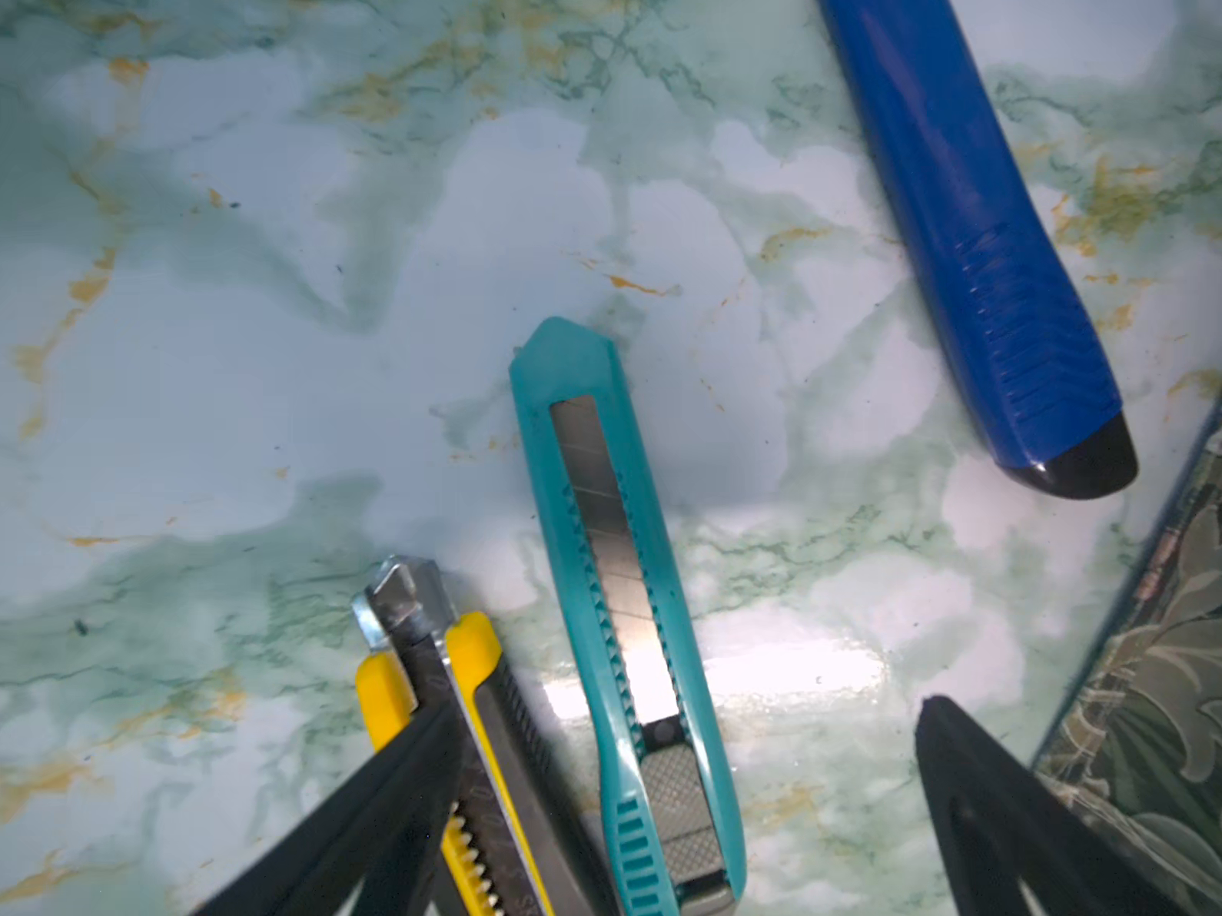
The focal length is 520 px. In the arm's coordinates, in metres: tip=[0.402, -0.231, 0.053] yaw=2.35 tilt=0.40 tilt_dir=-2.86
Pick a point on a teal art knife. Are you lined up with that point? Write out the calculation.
Teal art knife: at (619, 608)
Going straight down, the gripper lands at: (659, 650)
Offset right in the picture: about -0.009 m
Offset up in the picture: about 0.010 m
Picture right, in the arm's axes = (cos(yaw), sin(yaw)) = (cos(2.35), sin(2.35)) = (-0.703, 0.711)
Picture up, in the arm's axes = (-sin(yaw), cos(yaw)) = (-0.711, -0.703)
Move = offset right * picture right + offset up * picture up = -0.009 * (-0.703, 0.711) + 0.010 * (-0.711, -0.703) = (-0.001, -0.013) m
Target = tip + move = (0.402, -0.231) + (-0.001, -0.013) = (0.401, -0.244) m
Length of the move = sqrt((-0.001)^2 + (-0.013)^2) = 0.013 m
Lined up (within 0.02 m)? 0.013 < 0.02, so yes
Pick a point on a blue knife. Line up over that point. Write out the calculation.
Blue knife: at (981, 264)
Going straight down, the gripper lands at: (659, 650)
Offset right in the picture: about 0.077 m
Offset up in the picture: about 0.083 m
Picture right, in the arm's axes = (cos(yaw), sin(yaw)) = (cos(2.35), sin(2.35)) = (-0.703, 0.711)
Picture up, in the arm's axes = (-sin(yaw), cos(yaw)) = (-0.711, -0.703)
Move = offset right * picture right + offset up * picture up = 0.077 * (-0.703, 0.711) + 0.083 * (-0.711, -0.703) = (-0.113, -0.004) m
Target = tip + move = (0.402, -0.231) + (-0.113, -0.004) = (0.289, -0.235) m
Length of the move = sqrt((-0.113)^2 + (-0.004)^2) = 0.113 m
Already lined up (within 0.02 m)? 0.113 >= 0.02, so no
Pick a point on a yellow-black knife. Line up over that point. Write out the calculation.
Yellow-black knife: at (478, 718)
Going straight down, the gripper lands at: (659, 650)
Offset right in the picture: about -0.040 m
Offset up in the picture: about -0.011 m
Picture right, in the arm's axes = (cos(yaw), sin(yaw)) = (cos(2.35), sin(2.35)) = (-0.703, 0.711)
Picture up, in the arm's axes = (-sin(yaw), cos(yaw)) = (-0.711, -0.703)
Move = offset right * picture right + offset up * picture up = -0.040 * (-0.703, 0.711) + (-0.011) * (-0.711, -0.703) = (0.036, -0.021) m
Target = tip + move = (0.402, -0.231) + (0.036, -0.021) = (0.438, -0.252) m
Length of the move = sqrt(0.036^2 + (-0.021)^2) = 0.042 m
Already lined up (within 0.02 m)? 0.042 >= 0.02, so no
